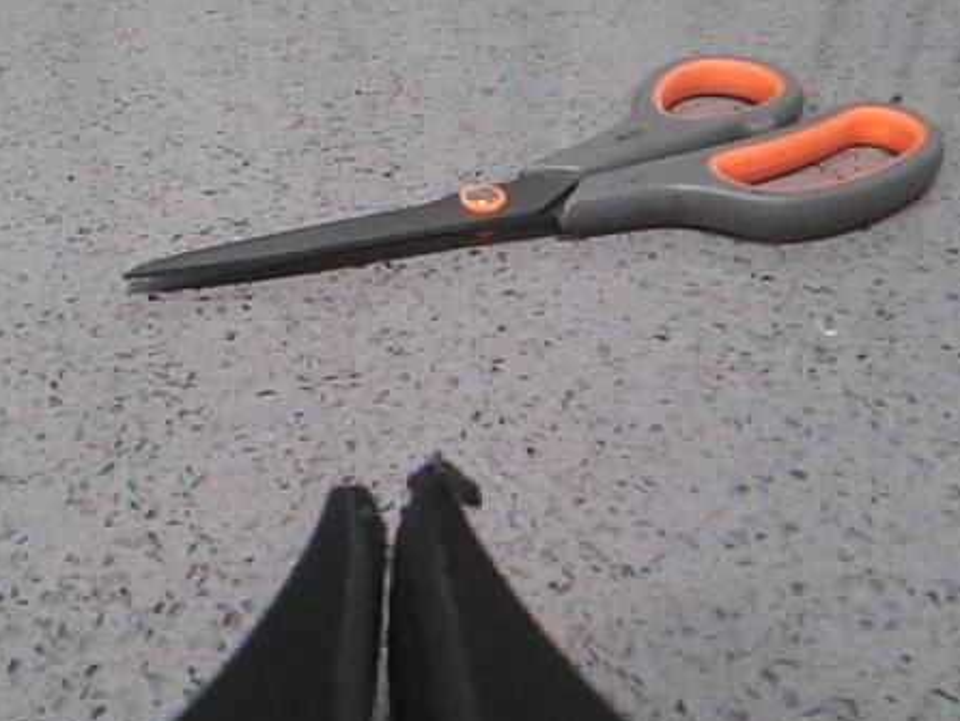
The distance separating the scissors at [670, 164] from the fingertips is 16.0 cm.
